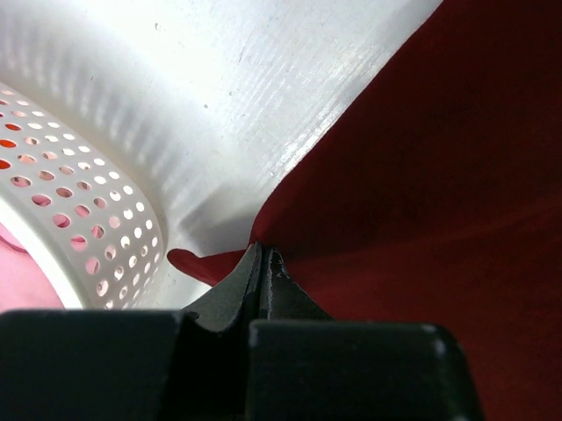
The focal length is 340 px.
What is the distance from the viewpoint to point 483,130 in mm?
130

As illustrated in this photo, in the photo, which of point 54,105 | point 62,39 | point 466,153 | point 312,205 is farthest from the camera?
point 54,105

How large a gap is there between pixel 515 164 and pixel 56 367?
15.4 cm

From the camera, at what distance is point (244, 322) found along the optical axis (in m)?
0.074

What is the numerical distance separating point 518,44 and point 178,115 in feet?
0.493

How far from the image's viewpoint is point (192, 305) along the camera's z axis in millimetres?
83

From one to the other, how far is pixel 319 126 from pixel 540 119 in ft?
0.278

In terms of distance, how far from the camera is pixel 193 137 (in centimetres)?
18.4

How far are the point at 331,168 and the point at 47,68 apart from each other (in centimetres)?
17.6

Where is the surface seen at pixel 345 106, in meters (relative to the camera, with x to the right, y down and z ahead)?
(0.029, -0.047, 0.153)

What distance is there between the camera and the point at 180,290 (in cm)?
23.8

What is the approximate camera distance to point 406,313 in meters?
0.180

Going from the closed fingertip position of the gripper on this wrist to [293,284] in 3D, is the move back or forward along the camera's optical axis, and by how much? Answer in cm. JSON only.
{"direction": "back", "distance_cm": 5.0}

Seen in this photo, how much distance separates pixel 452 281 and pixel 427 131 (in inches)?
2.99

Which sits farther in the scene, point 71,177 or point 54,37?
point 54,37

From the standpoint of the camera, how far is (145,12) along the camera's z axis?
0.165 metres

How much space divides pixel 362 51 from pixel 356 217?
72mm

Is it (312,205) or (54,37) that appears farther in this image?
(54,37)

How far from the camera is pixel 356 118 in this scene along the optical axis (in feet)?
0.472

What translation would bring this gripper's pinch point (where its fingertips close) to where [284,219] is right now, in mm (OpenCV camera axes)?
(8, -14, 13)

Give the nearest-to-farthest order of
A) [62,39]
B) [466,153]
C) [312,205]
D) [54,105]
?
[466,153] → [312,205] → [62,39] → [54,105]

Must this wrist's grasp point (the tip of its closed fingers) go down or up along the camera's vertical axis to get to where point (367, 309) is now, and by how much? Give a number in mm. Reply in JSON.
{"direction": "down", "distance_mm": 34}

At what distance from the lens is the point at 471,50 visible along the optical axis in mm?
121

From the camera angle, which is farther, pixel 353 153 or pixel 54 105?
pixel 54 105

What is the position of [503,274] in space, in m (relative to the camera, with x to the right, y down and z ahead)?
(0.102, 0.028, 0.155)

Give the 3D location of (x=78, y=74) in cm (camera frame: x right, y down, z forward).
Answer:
(-11.4, -7.9, 19.2)

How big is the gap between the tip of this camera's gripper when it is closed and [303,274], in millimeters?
34
